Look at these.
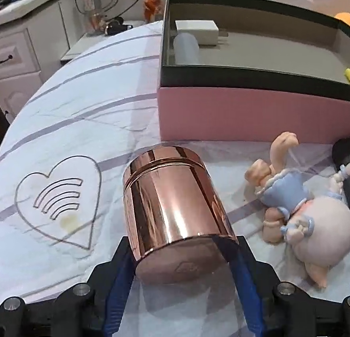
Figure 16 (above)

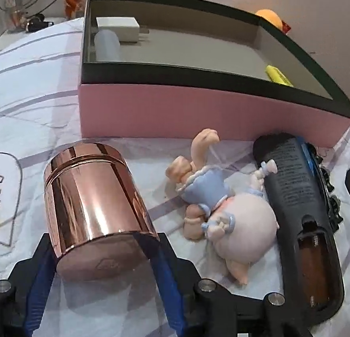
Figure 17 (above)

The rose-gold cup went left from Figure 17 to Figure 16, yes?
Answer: No.
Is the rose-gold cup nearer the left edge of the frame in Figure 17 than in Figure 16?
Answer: Yes.
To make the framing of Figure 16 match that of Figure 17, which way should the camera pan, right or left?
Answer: Right.
